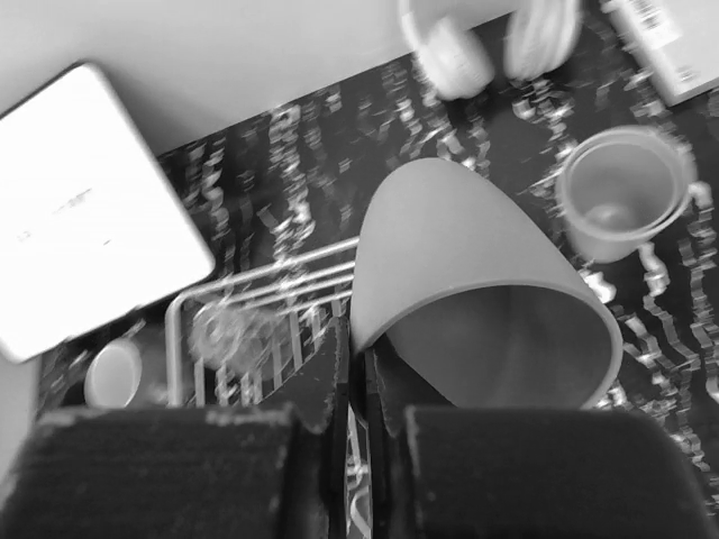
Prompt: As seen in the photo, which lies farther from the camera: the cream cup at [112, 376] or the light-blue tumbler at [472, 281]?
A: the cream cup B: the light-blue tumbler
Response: A

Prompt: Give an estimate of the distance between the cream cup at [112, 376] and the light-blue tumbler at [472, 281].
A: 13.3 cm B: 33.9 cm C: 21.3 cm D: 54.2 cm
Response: D

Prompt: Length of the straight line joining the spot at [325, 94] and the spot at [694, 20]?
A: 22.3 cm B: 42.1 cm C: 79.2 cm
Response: B

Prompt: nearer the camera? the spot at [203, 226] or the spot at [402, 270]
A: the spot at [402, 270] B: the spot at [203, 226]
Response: A

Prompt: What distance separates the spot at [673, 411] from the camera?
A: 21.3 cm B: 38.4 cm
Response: B

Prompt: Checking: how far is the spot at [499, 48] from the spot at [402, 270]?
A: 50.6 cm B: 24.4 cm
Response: A

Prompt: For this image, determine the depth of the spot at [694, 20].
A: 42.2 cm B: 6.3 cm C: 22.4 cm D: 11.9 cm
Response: A

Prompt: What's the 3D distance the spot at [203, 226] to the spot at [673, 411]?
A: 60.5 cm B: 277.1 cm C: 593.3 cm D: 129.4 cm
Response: A

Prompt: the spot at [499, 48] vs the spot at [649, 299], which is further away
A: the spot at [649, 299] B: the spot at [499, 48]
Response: B

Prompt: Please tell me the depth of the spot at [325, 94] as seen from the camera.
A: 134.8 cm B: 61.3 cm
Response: B

